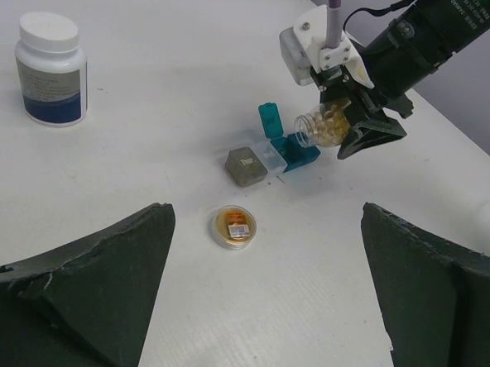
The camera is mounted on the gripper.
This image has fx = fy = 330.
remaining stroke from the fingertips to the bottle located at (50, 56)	5.7 inches
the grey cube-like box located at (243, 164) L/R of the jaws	left
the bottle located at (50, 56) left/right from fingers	left by 6.6 inches
